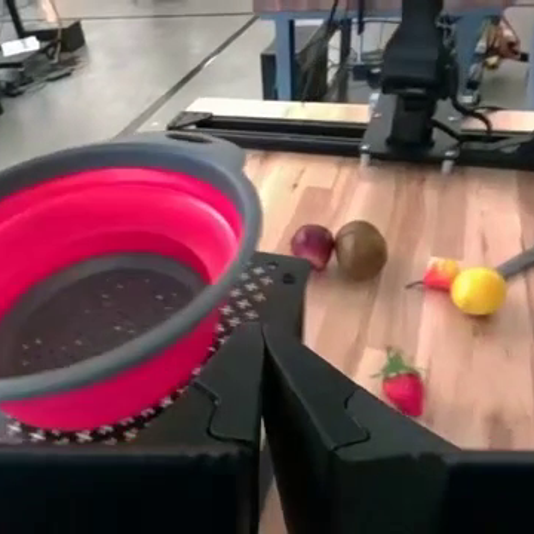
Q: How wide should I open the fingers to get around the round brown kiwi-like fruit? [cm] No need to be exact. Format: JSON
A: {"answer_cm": 5}
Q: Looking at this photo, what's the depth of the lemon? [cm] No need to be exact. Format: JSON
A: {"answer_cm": 44}
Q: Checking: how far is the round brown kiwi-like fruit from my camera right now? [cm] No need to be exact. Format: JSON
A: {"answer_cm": 49}
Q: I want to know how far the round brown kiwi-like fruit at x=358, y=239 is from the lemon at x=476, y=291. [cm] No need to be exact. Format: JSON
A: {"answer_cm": 12}
